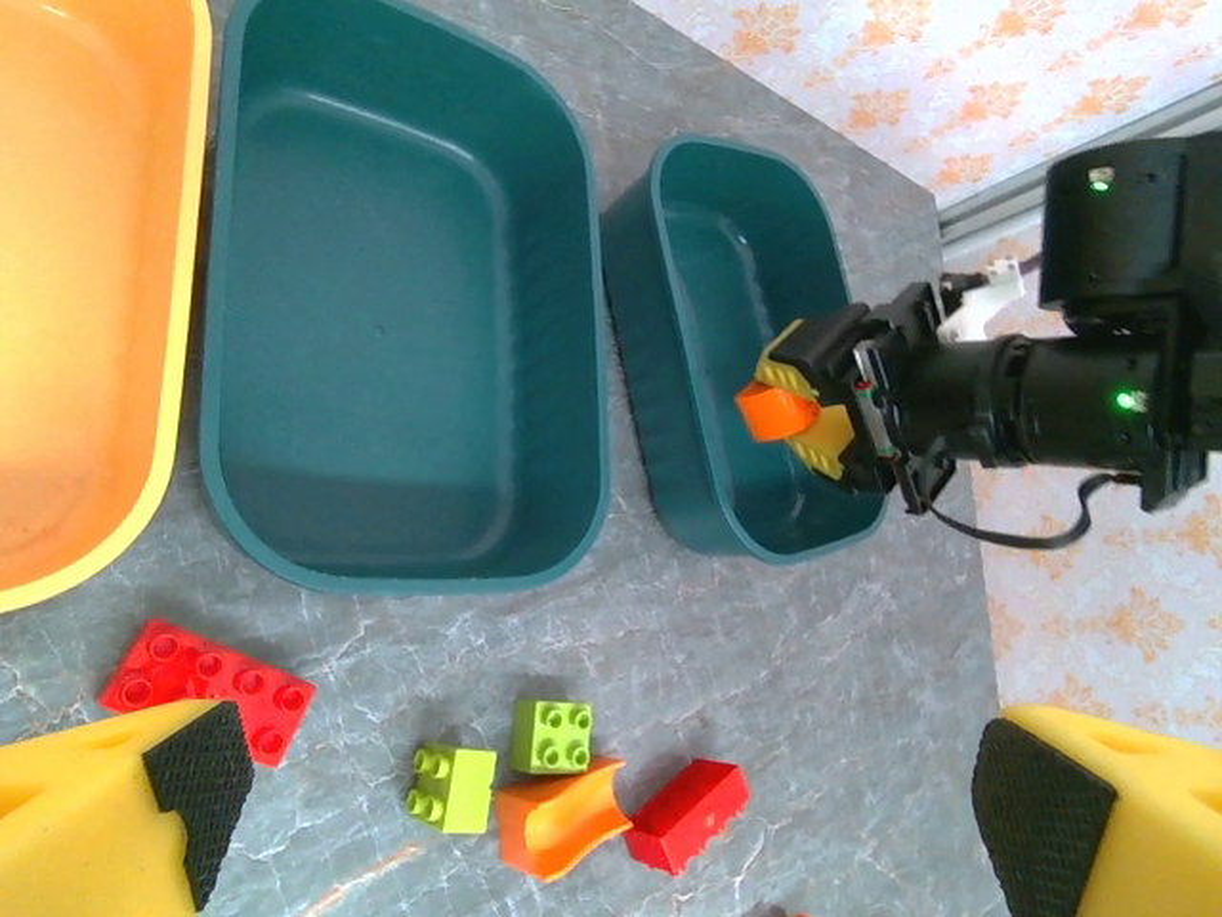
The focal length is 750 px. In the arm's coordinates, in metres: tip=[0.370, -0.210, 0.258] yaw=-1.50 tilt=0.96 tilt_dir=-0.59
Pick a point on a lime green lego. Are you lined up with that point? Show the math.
Lime green lego: at (451, 793)
Going straight down, the gripper lands at: (202, 687)
Error right in the picture ≈ 0.093 m
Error up in the picture ≈ -0.044 m
Picture right, in the arm's axes = (cos(yaw), sin(yaw)) = (cos(-1.50), sin(-1.50)) = (0.071, -0.997)
Picture up, in the arm's axes = (-sin(yaw), cos(yaw)) = (0.997, 0.071)
Move = error right × picture right + error up × picture up = 0.093 × (0.071, -0.997) + (-0.044) × (0.997, 0.071) = (-0.037, -0.096) m
Target = tip + move = (0.370, -0.210) + (-0.037, -0.096) = (0.333, -0.306) m
Length of the move = √((-0.037)² + (-0.096)²) = 0.103 m
Lined up (within 0.02 m)? 0.103 ≥ 0.02, so no
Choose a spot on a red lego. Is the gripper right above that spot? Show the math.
Red lego: at (172, 663)
Going straight down, the gripper lands at: (202, 687)
Error right in the picture ≈ -0.009 m
Error up in the picture ≈ 0.008 m
Picture right, in the arm's axes = (cos(yaw), sin(yaw)) = (cos(-1.50), sin(-1.50)) = (0.071, -0.997)
Picture up, in the arm's axes = (-sin(yaw), cos(yaw)) = (0.997, 0.071)
Move = error right × picture right + error up × picture up = -0.009 × (0.071, -0.997) + 0.008 × (0.997, 0.071) = (0.007, 0.010) m
Target = tip + move = (0.370, -0.210) + (0.007, 0.010) = (0.377, -0.200) m
Length of the move = √(0.007² + 0.010²) = 0.012 m
Lined up (within 0.02 m)? 0.012 < 0.02, so yes
